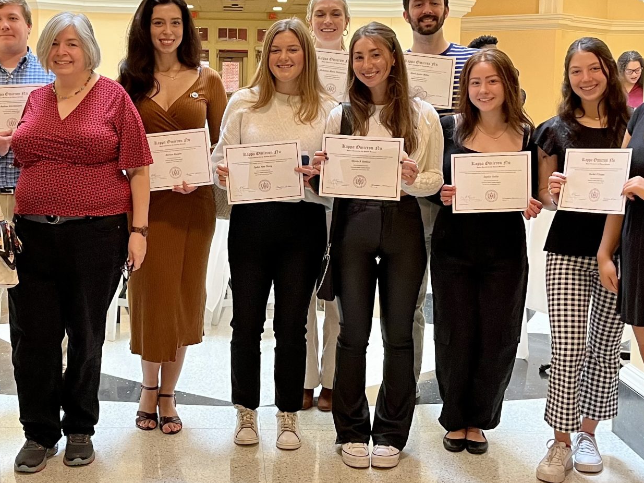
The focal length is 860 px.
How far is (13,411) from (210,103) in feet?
5.59

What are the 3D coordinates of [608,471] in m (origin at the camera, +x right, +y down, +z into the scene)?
(1.10, 0.88, 3.50)

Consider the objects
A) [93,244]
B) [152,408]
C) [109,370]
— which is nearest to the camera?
[93,244]

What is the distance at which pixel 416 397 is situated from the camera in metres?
3.61

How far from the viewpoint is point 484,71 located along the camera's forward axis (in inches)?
126

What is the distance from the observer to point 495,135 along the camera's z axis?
130 inches

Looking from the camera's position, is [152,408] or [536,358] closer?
[152,408]

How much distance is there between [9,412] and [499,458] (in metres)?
2.15

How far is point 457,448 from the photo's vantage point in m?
3.61

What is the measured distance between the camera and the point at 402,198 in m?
3.18

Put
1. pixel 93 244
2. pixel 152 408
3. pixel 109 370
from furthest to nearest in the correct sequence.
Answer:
pixel 109 370, pixel 152 408, pixel 93 244

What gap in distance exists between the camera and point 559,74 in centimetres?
1125

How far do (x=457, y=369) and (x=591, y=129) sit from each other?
41.2 inches

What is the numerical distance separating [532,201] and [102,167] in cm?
158

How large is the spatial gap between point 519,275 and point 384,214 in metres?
0.59

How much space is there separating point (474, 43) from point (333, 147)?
2403 mm

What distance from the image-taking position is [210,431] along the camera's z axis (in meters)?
3.73

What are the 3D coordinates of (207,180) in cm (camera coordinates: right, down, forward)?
(-43, -23, 322)

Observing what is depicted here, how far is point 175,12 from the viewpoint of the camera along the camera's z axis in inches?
127

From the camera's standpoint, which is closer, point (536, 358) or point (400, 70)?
point (400, 70)

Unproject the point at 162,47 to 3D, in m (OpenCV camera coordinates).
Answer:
(-0.63, -0.76, 3.29)

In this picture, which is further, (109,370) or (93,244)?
(109,370)

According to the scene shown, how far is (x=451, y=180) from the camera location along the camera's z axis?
10.7 ft
